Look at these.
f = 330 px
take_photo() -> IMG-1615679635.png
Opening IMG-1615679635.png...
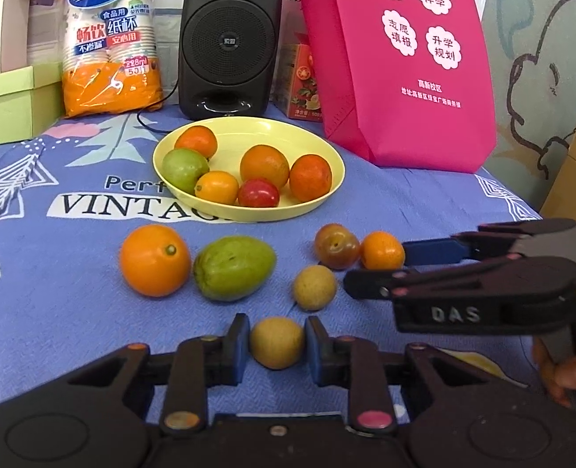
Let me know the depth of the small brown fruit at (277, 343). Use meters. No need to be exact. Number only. 0.15
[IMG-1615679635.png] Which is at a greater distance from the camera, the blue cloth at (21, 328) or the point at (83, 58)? point at (83, 58)
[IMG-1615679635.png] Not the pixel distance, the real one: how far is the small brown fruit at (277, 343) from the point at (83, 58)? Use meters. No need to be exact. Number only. 0.47
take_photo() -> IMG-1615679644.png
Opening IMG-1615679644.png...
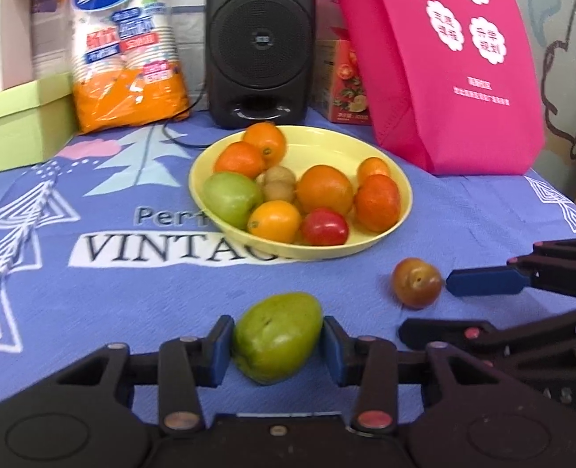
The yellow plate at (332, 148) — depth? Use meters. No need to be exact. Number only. 0.36
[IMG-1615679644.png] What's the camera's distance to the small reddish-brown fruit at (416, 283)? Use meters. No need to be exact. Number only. 0.19
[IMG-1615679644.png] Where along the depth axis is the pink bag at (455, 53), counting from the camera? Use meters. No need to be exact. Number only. 0.34
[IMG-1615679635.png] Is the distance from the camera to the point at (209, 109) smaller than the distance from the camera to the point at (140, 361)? no
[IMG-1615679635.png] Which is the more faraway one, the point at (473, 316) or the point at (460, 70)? point at (460, 70)
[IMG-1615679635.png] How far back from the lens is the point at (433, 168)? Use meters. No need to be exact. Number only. 0.44
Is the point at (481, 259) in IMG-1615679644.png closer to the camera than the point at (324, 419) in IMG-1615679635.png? no
